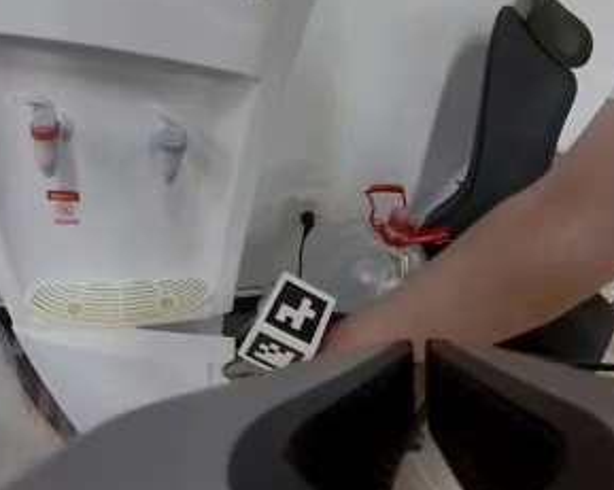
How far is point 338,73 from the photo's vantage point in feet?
1.92

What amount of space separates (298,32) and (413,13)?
0.44m

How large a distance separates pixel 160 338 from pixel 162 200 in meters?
0.21

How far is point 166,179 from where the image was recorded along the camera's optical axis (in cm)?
33.8

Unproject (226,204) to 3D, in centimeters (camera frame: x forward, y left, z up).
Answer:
(38.2, 9.4, 4.5)

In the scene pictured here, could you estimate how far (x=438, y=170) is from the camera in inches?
34.17

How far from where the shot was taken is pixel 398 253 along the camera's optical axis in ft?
2.11

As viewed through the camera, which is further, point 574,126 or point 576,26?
point 574,126

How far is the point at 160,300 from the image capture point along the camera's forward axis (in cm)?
42.9

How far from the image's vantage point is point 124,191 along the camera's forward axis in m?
0.34

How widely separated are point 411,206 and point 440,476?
75.2 cm

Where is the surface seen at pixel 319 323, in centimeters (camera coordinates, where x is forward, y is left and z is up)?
(35.0, -1.2, -8.4)

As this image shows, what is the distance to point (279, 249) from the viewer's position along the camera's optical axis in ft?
2.87

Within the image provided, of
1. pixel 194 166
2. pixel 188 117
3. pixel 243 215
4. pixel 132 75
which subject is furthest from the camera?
pixel 243 215

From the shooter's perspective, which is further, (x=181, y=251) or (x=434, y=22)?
(x=434, y=22)

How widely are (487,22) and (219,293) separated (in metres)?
0.81

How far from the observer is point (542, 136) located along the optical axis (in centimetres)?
71.9
